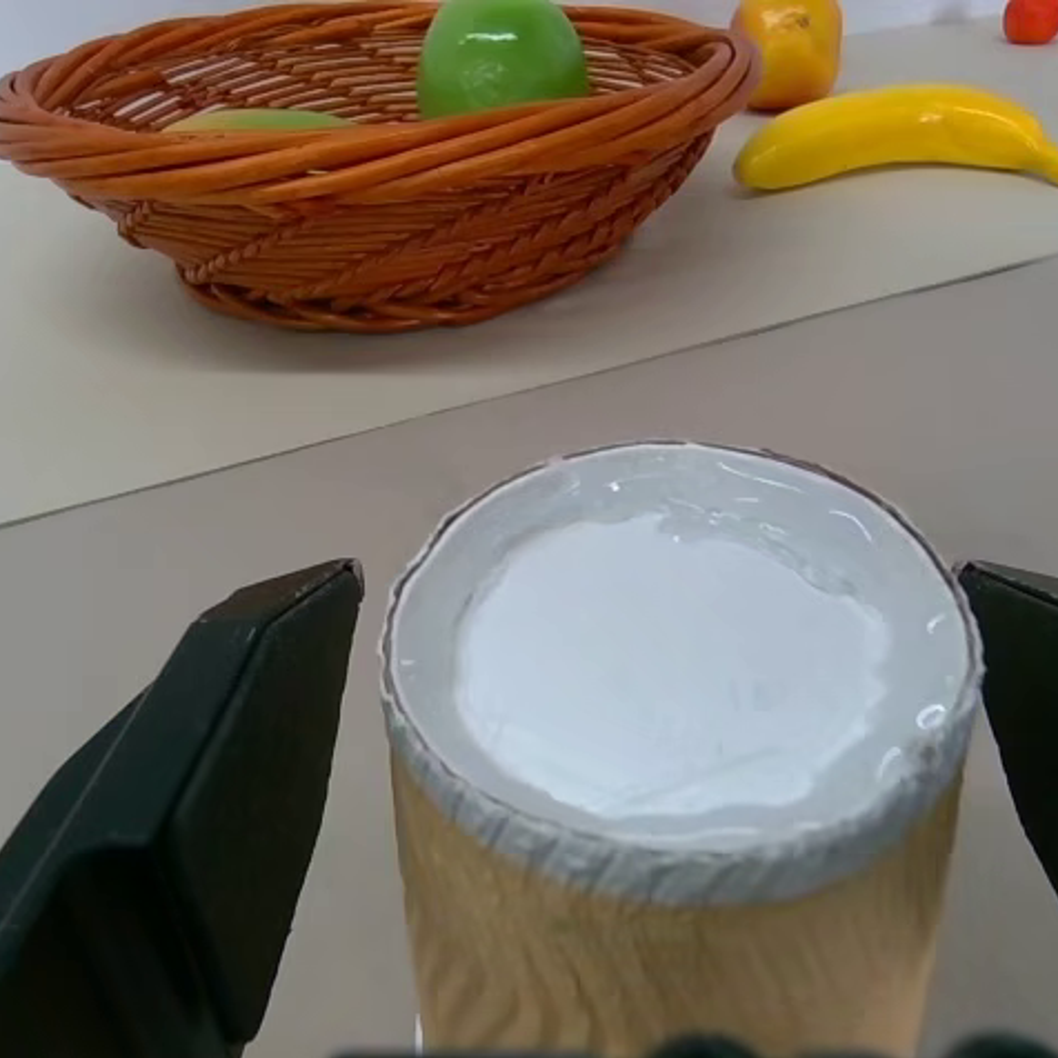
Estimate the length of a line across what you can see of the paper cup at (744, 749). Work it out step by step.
Actual size ≈ 4.5 cm
Endpoints: (393, 754), (965, 746)
Size in pixels = √((965 − 393)² + (754 − 746)²) = 572 px
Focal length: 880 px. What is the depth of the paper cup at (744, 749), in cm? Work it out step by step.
Depth = focal length × actual size / size in pixels = 880 × 4.5 / 572 = 6.9 cm
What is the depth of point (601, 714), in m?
0.072
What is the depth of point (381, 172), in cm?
23.4
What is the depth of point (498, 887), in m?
0.067
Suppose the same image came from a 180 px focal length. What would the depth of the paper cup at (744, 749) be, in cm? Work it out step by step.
Depth = focal length × actual size / size in pixels = 180 × 4.5 / 572 = 1.4 cm
